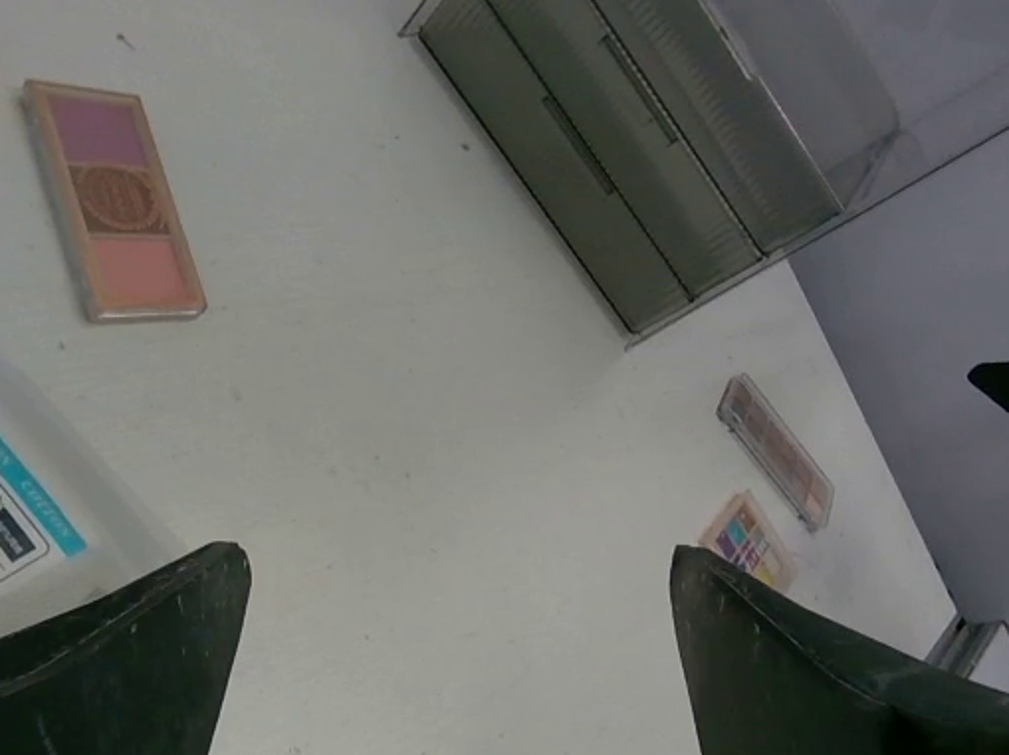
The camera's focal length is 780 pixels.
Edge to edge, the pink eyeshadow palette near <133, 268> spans 49 millimeters.
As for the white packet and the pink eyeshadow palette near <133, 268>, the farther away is the pink eyeshadow palette.
